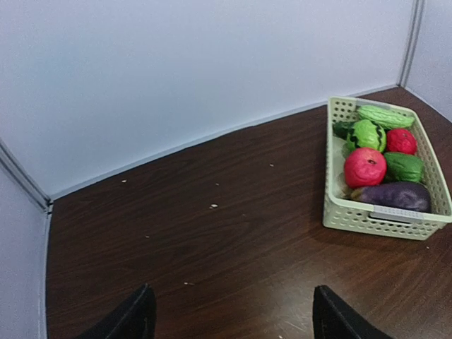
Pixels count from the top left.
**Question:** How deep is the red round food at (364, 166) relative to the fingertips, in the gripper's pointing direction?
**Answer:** 0.257m

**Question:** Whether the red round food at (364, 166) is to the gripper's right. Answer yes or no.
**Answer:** yes

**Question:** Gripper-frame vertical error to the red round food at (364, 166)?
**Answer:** 0.039m down

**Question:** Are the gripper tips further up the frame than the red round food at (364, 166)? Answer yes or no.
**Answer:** no

